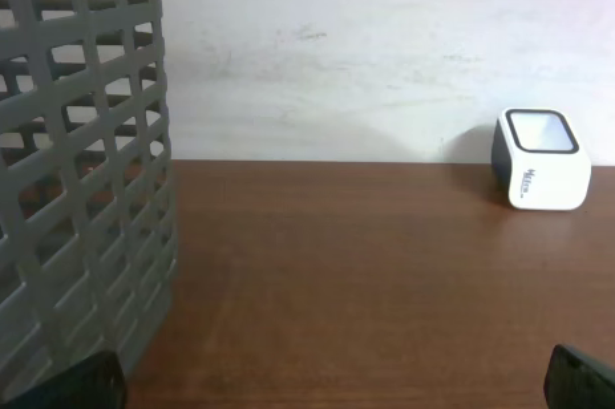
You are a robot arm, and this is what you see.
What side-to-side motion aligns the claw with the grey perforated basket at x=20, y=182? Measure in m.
0.120 metres left
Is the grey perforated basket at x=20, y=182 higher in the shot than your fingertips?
yes
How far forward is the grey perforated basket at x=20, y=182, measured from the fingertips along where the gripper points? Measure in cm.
8.0 centimetres
